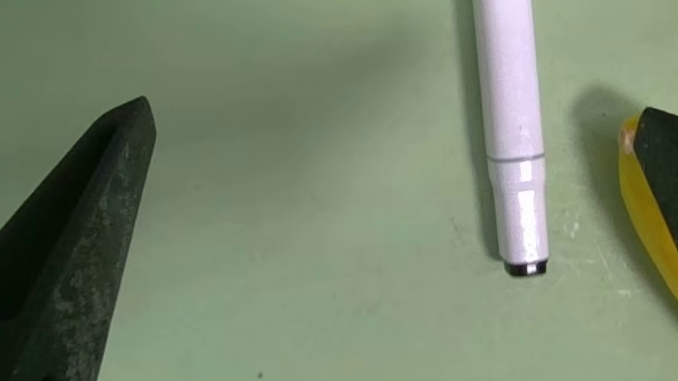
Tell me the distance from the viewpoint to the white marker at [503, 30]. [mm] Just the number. 180
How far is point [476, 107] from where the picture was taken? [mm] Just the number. 198
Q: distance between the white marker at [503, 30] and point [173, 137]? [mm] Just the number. 102
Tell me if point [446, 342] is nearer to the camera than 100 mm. no
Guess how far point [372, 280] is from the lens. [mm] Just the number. 208
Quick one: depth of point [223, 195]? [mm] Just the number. 201
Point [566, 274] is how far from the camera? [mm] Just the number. 209
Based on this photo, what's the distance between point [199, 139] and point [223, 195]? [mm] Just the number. 19
